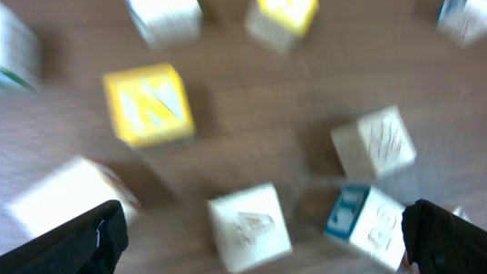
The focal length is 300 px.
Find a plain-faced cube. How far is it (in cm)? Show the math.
Location: (373, 143)
Edge pixels: (340, 160), (407, 132)
Span in the image = sqrt((407 - 340)**2 + (160 - 132)**2) = 73 px
Physical span ~ 4.0 cm
Distance = focal length * physical span / span in the image = 300 * 4.0 / 73 = 16.4 cm
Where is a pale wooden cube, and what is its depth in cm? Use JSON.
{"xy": [163, 4], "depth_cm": 14.4}
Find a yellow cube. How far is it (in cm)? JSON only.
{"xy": [149, 110], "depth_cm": 12.8}
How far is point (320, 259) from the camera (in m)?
0.162
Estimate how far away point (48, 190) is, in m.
0.111
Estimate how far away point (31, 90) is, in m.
0.145
